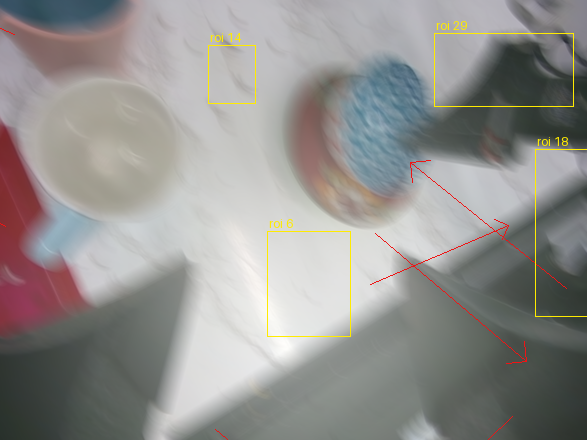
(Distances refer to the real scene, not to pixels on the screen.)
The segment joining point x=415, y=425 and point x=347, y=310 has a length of 16.3 centimeters.
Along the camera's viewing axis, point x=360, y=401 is 38.2 centimeters out.
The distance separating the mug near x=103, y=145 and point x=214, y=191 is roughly 10.0 centimeters.
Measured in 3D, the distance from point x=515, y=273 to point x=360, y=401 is 27.1 centimeters.
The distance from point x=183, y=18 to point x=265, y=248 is 22.9 centimeters.
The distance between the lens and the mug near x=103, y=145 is 29.5 centimeters.
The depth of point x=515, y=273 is 47.4 centimeters.
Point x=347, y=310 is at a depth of 38.7 centimeters.
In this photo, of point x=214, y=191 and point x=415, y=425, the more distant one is point x=415, y=425.
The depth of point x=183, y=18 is 33.1 centimeters.
